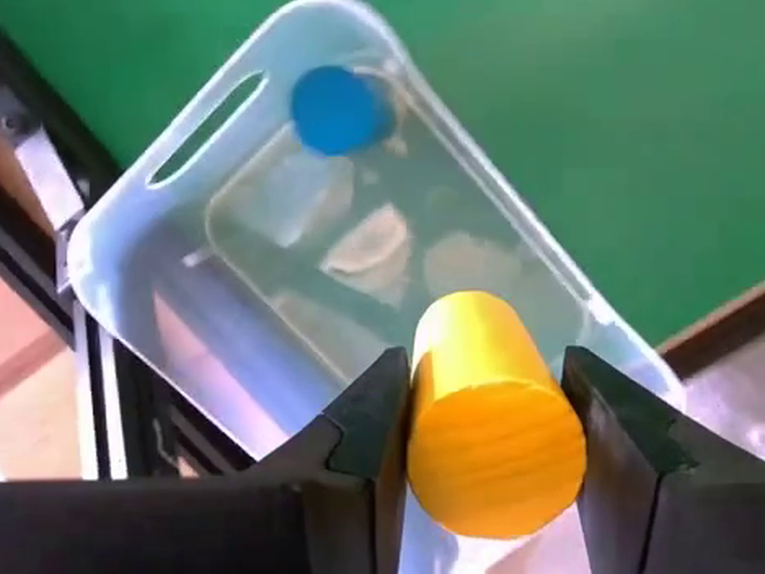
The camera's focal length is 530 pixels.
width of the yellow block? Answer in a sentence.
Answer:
The span of the yellow block from edge to edge is 2.5 centimeters.
